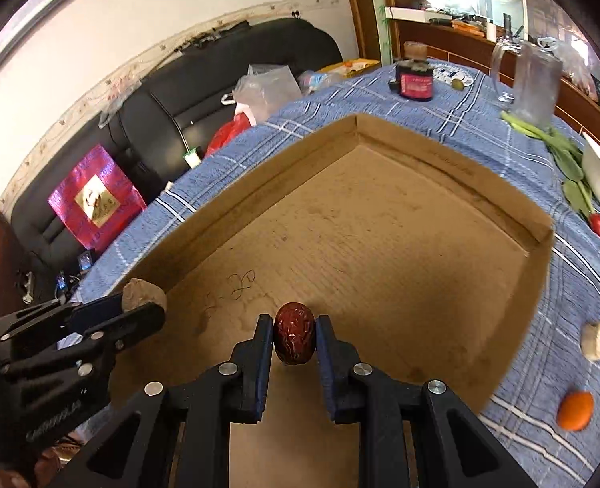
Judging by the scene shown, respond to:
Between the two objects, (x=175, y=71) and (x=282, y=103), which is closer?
(x=282, y=103)

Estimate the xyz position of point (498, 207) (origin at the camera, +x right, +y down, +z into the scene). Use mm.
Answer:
(154, -31, 143)

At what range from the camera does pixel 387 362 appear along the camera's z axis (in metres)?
0.12

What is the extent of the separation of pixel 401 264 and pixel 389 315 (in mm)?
36

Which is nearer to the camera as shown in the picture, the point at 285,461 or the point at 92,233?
the point at 285,461

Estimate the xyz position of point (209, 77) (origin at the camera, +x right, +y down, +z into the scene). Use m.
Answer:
(-0.355, -0.684, 0.779)

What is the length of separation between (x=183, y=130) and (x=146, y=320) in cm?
93.3

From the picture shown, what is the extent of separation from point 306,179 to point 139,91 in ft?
3.11

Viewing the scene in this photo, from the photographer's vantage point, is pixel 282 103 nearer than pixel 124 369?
No

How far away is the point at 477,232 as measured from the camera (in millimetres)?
153

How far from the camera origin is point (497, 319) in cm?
11.6

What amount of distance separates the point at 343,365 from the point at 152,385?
0.07m

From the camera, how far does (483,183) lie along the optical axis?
0.14 m

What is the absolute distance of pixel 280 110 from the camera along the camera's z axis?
30.7 centimetres

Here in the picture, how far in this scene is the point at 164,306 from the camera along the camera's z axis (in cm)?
13.6

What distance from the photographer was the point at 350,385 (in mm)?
72

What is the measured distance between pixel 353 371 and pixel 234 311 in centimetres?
10.3

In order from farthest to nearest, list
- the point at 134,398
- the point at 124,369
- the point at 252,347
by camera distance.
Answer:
the point at 124,369 → the point at 252,347 → the point at 134,398

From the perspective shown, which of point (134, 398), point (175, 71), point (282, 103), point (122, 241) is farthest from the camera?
point (175, 71)

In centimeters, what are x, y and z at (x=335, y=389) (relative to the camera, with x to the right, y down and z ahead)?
(1.2, 4.8, 7.0)

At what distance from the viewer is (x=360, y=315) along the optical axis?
139 millimetres

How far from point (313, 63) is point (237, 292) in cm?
118.0

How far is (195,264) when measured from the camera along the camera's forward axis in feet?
0.61
